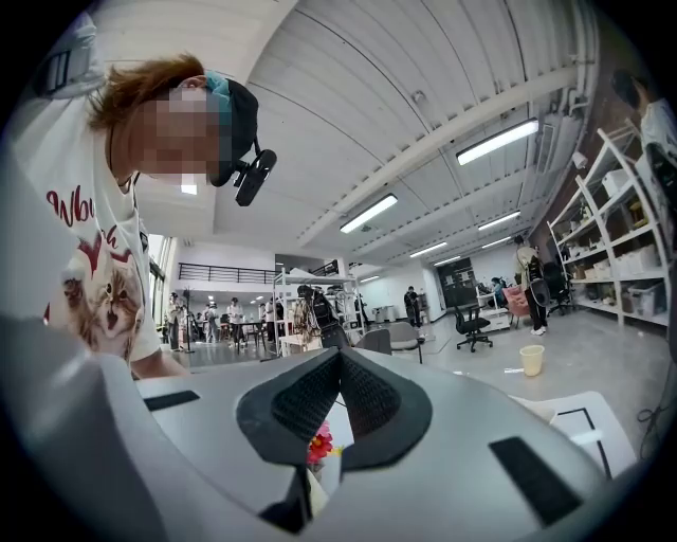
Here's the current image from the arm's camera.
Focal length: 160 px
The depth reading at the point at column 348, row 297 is 4.03 m.
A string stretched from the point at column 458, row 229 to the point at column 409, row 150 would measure 3.90 m.
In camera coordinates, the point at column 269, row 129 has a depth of 1.33 m.
